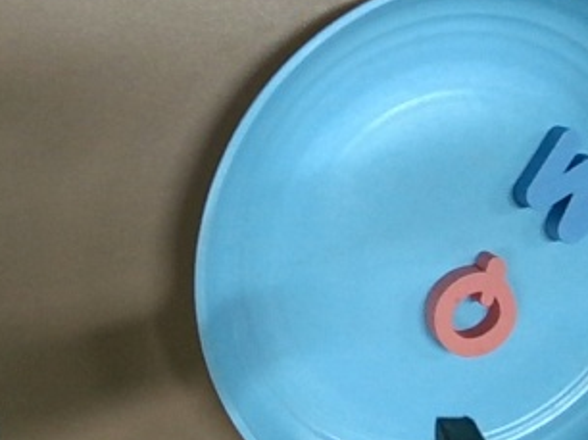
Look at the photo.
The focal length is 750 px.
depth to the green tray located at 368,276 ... no green tray in this image
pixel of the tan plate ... no tan plate visible
